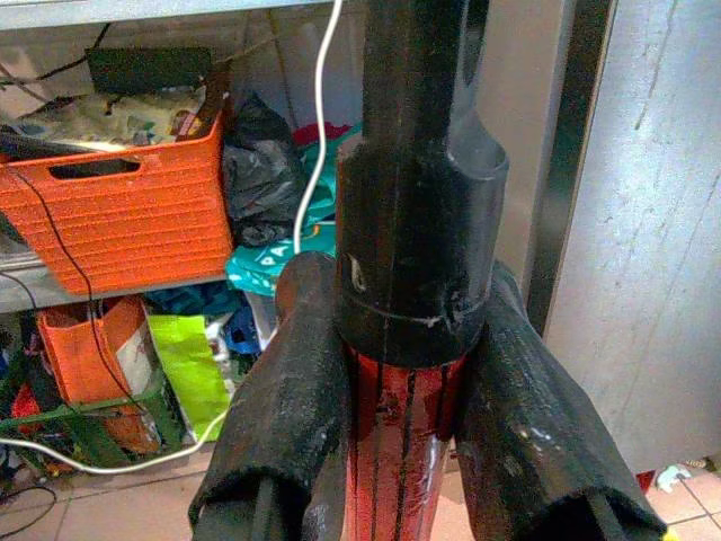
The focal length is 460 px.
dist the surface at (160, 161) to the surface at (461, 440) in inches?
Answer: 23.0 inches
I'm wondering how far the surface at (213, 372) is from the surface at (393, 339). In inches, please.
Answer: 32.6 inches
Camera distance of the surface at (58, 246) in inches?
Answer: 24.3 inches
the surface at (160, 161) or the surface at (465, 277) nearer to camera
Answer: the surface at (465, 277)
Which is the more faraway one, the surface at (213, 372) or the surface at (308, 294)?
Answer: the surface at (213, 372)
